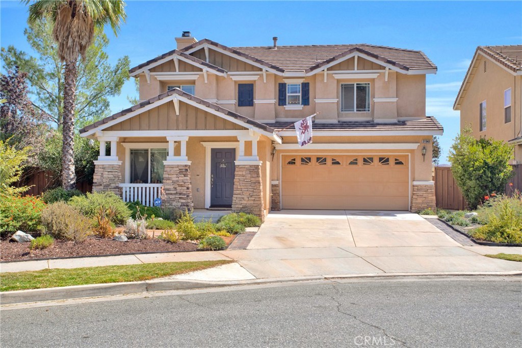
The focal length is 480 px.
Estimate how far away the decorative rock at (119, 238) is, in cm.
1157.0
